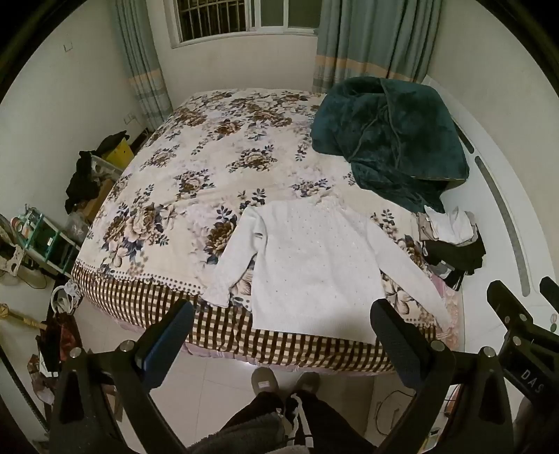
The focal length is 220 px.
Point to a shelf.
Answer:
(52, 238)

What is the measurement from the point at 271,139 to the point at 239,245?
0.60 meters

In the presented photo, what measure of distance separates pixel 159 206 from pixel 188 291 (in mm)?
419

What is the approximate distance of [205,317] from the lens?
0.62 m

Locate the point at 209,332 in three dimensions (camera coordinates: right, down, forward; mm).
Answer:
(-224, 296, 600)

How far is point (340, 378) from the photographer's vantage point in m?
0.90

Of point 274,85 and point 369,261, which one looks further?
point 274,85

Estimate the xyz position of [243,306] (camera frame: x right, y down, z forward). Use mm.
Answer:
(-116, 215, 640)

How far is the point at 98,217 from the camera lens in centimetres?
82.7

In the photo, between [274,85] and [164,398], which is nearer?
[164,398]

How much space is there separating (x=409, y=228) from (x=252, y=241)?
641mm

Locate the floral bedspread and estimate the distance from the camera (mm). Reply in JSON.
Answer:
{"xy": [210, 168], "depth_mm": 932}

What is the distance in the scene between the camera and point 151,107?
1.55 meters

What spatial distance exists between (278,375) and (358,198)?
91.4cm

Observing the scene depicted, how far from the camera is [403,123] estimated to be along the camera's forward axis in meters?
0.81

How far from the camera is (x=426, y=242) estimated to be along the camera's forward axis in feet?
2.35

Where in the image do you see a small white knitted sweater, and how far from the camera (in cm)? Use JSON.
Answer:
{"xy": [311, 265], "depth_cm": 69.5}

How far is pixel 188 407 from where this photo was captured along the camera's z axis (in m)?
0.85

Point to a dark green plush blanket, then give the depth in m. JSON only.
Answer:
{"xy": [391, 140], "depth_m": 0.876}

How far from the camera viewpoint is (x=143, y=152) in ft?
3.42
